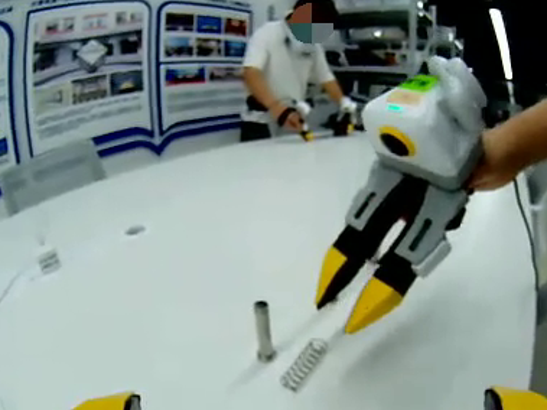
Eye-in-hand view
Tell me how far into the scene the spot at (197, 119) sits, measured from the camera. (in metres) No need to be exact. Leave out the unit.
2.5
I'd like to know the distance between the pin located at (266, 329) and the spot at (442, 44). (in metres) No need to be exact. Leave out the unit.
3.5
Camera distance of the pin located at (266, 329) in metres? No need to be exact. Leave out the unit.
0.2
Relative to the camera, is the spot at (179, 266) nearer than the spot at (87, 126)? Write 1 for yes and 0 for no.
1
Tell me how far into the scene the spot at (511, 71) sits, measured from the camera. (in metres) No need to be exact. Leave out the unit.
3.6
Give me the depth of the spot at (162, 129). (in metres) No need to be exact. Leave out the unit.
2.3
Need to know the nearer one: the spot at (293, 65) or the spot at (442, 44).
spot at (293, 65)
